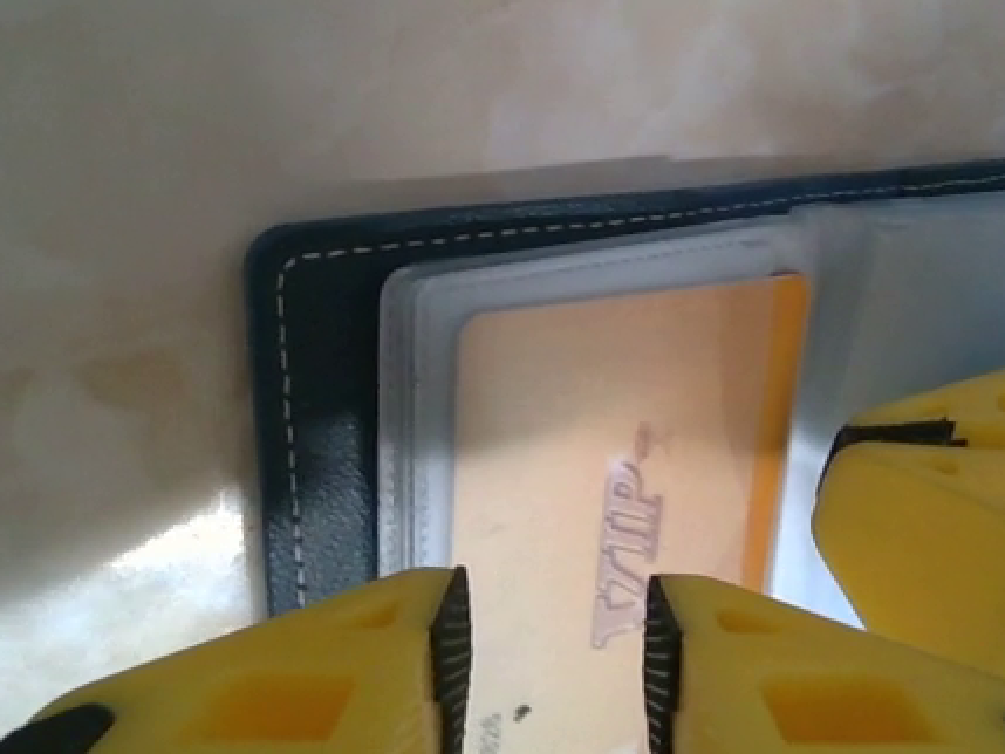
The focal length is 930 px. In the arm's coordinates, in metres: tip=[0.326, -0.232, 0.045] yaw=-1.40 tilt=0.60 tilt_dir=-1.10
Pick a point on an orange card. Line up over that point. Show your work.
Orange card: at (617, 413)
Going straight down, the gripper lands at: (463, 523)
Offset right in the image ~ 0.022 m
Offset up in the image ~ 0.010 m
Image right, in the arm's axes = (cos(yaw), sin(yaw)) = (cos(-1.40), sin(-1.40)) = (0.170, -0.985)
Image up, in the arm's axes = (-sin(yaw), cos(yaw)) = (0.985, 0.170)
Move = offset right * image right + offset up * image up = 0.022 * (0.170, -0.985) + 0.010 * (0.985, 0.170) = (0.014, -0.020) m
New position = tip + move = (0.326, -0.232) + (0.014, -0.020) = (0.340, -0.252) m
Distance to move = sqrt(0.014**2 + (-0.020)**2) = 0.024 m
Lined up before the move (within 0.02 m)? 0.024 >= 0.02, so no
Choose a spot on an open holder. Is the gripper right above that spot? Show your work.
Open holder: at (315, 413)
Going straight down, the gripper lands at: (463, 523)
Offset right in the image ~ -0.015 m
Offset up in the image ~ 0.016 m
Image right, in the arm's axes = (cos(yaw), sin(yaw)) = (cos(-1.40), sin(-1.40)) = (0.170, -0.985)
Image up, in the arm's axes = (-sin(yaw), cos(yaw)) = (0.985, 0.170)
Move = offset right * image right + offset up * image up = -0.015 * (0.170, -0.985) + 0.016 * (0.985, 0.170) = (0.013, 0.017) m
New position = tip + move = (0.326, -0.232) + (0.013, 0.017) = (0.339, -0.215) m
Distance to move = sqrt(0.013**2 + 0.017**2) = 0.021 m
Lined up (within 0.02 m)? 0.021 >= 0.02, so no
